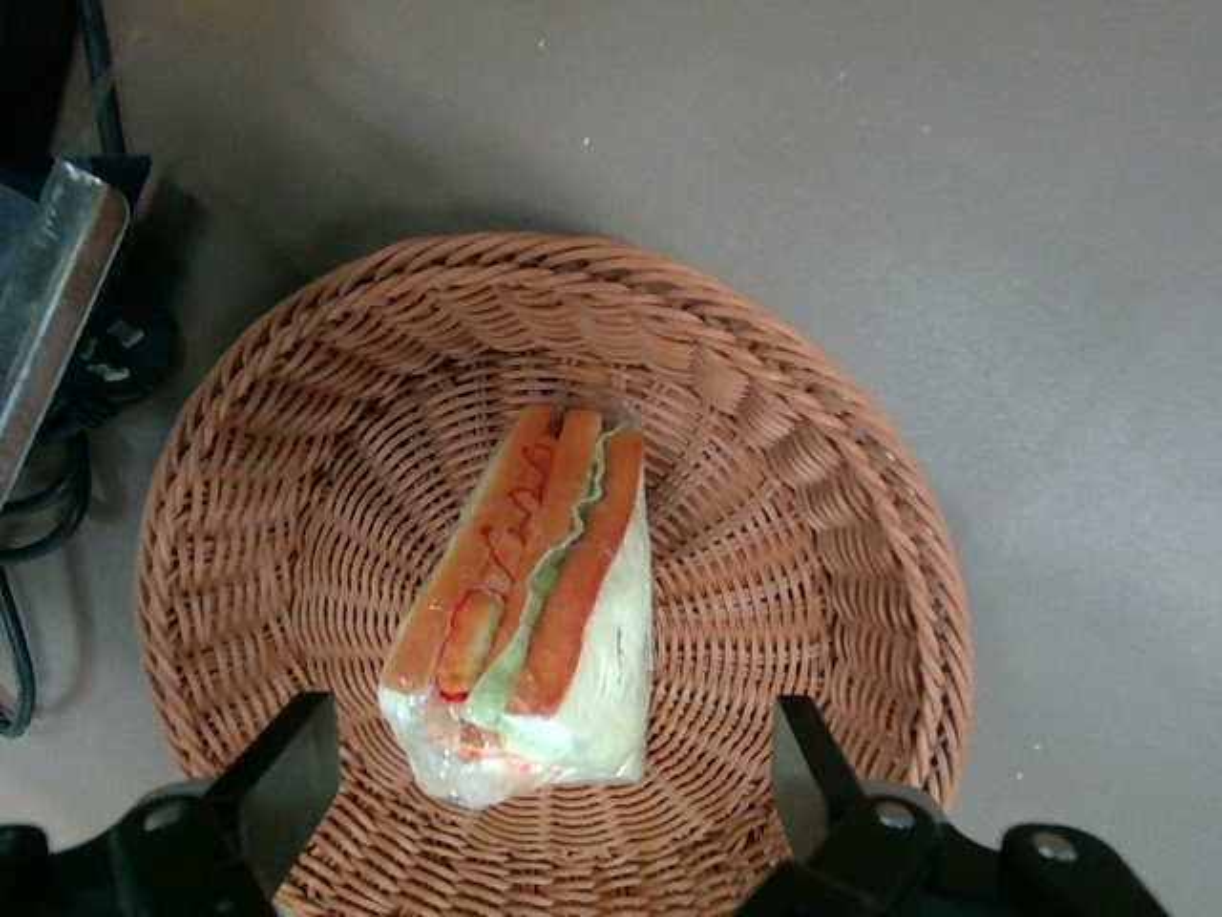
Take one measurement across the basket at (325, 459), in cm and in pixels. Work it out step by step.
True size ≈ 27.9 cm
Opposite edges: (138, 575), (957, 575)
Apparent size = 957 − 138 = 819 px
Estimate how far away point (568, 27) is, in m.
0.256
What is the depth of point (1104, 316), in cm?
24.9
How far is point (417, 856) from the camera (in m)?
0.311
